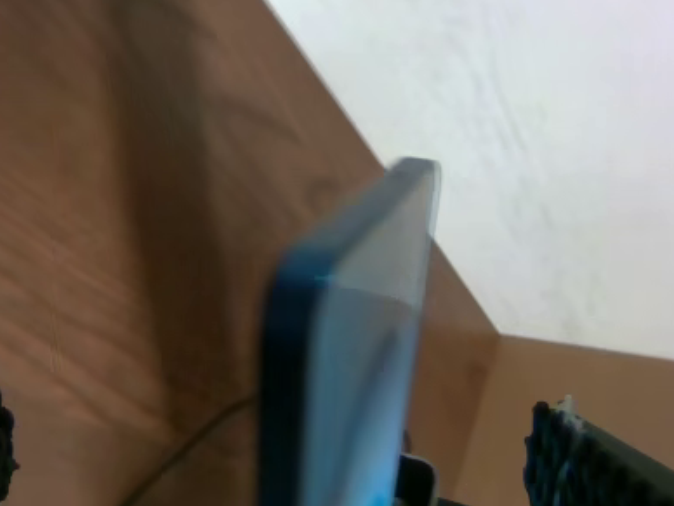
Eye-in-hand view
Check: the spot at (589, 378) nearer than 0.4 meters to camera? no
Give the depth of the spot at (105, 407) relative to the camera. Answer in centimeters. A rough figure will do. approximately 37 centimeters
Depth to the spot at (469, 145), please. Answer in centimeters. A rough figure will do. approximately 55 centimeters
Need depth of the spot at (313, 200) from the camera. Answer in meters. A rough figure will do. approximately 0.54 meters
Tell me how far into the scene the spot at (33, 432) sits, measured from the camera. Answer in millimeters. approximately 329 millimeters
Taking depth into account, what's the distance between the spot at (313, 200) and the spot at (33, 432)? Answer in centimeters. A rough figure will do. approximately 31 centimeters
